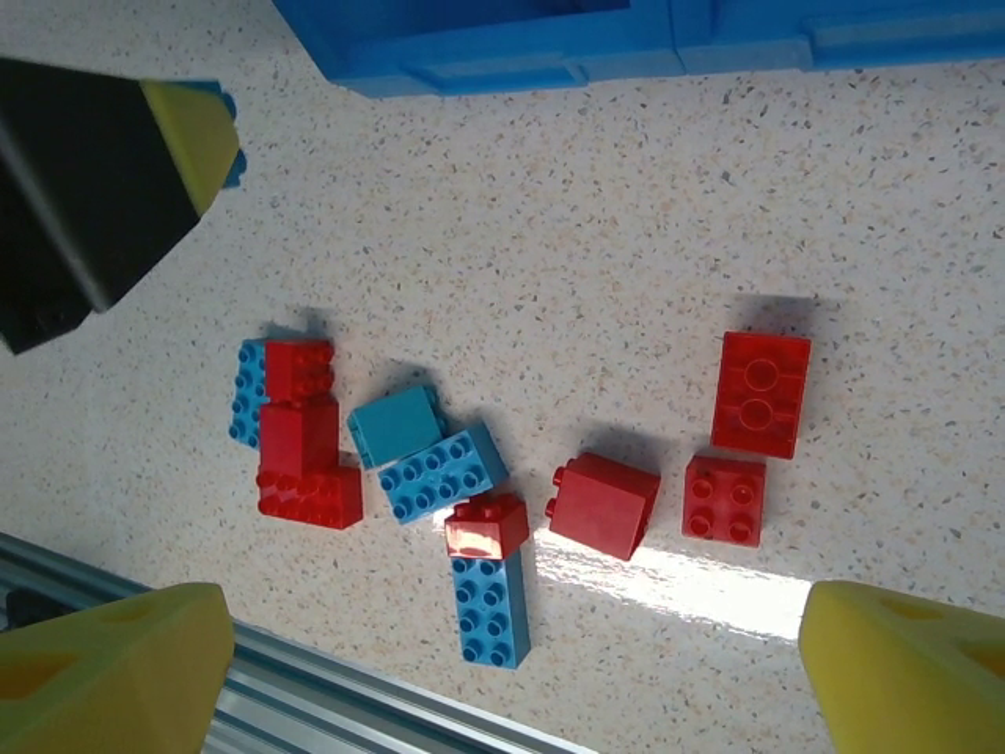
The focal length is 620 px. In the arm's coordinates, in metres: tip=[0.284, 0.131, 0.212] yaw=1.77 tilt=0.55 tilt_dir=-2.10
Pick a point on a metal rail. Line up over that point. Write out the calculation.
Metal rail: pixel (314, 691)
Going straight down, the gripper lands at: (699, 414)
Error right in the picture ~ -0.244 m
Error up in the picture ~ -0.202 m
Picture right, in the arm's axes = (cos(yaw), sin(yaw)) = (cos(1.77), sin(1.77)) = (-0.198, 0.980)
Picture up, in the arm's axes = (-sin(yaw), cos(yaw)) = (-0.980, -0.198)
Move = error right * picture right + error up * picture up = -0.244 * (-0.198, 0.980) + (-0.202) * (-0.980, -0.198) = (0.246, -0.199) m
New position = tip + move = (0.284, 0.131) + (0.246, -0.199) = (0.530, -0.068) m
Distance to move = sqrt(0.246**2 + (-0.199)**2) = 0.316 m
Lined up to begin with (within 0.02 m)? 0.316 >= 0.02, so no
